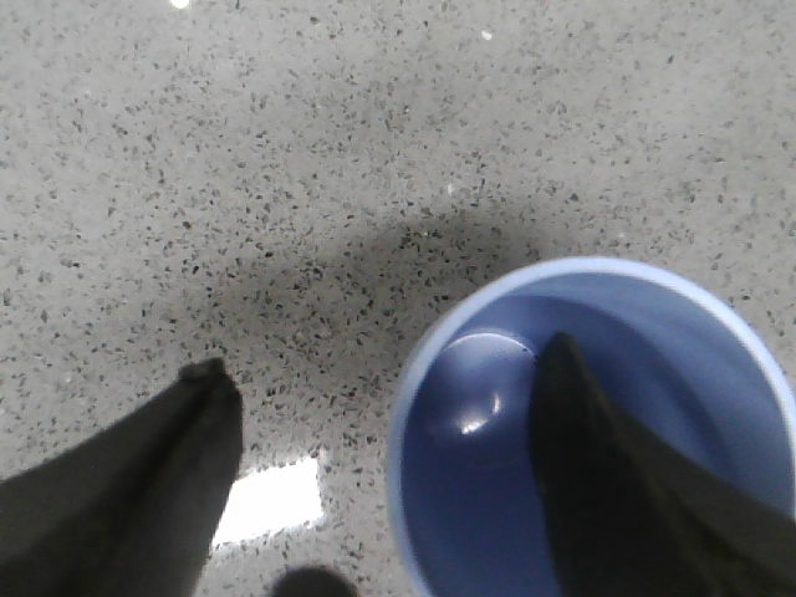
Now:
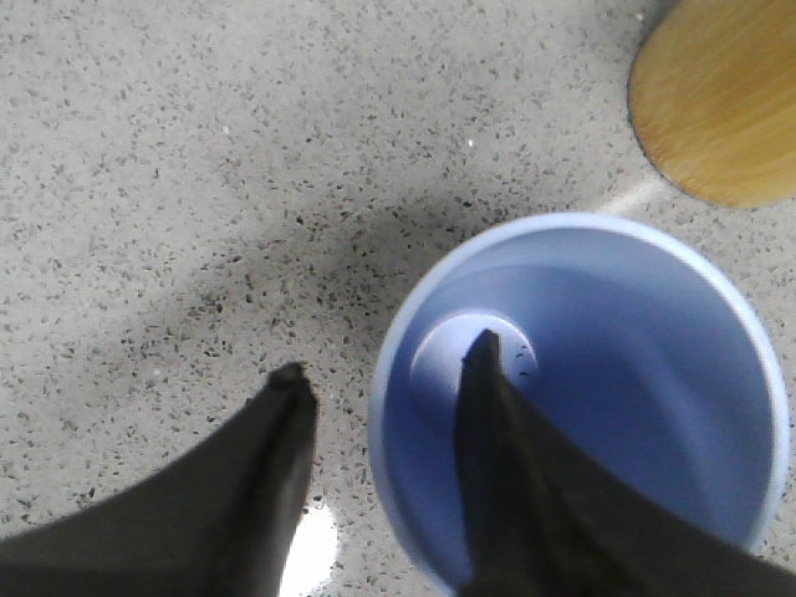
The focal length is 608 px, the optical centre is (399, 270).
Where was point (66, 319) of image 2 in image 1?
[557, 159]
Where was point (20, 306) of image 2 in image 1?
[520, 134]
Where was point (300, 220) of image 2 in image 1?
[786, 146]
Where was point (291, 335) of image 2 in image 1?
[749, 245]
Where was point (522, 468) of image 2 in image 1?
on the gripper
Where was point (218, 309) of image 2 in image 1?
[690, 198]
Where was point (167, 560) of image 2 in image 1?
on the gripper
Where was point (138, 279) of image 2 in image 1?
[629, 147]
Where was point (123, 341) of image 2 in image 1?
[600, 197]
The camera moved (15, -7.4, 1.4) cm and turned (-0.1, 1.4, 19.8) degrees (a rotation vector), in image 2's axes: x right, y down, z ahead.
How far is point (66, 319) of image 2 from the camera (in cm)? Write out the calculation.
Same point in image 1: (557, 159)
Lens distortion: small
Without the rotation = (557, 159) rotated by (0.1, -1.4, -19.8) degrees = (495, 114)
Parallax in x = 495 − 66 = 429 px
Pixels from centre = 495 − 399 = 96 px
Depth = (focal length × move right − pixels from centre × move ahead) ÷ parallax = (608 × 15 − 96 × 1.4) ÷ 429 = (9120 − 134.4) ÷ 429 = 8985.6 ÷ 429 = 20.9 cm
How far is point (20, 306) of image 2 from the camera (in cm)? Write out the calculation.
Same point in image 1: (520, 134)
Lens distortion: small
Without the rotation = (520, 134) rotated by (0.1, -1.4, -19.8) degrees = (452, 103)
Parallax in x = 452 − 20 = 432 px
Pixels from centre = 452 − 399 = 53 px
Depth = (focal length × move right − pixels from centre × move ahead) ÷ parallax = (608 × 15 − 53 × 1.4) ÷ 432 = (9120 − 74.2) ÷ 432 = 9045.8 ÷ 432 = 20.9 cm
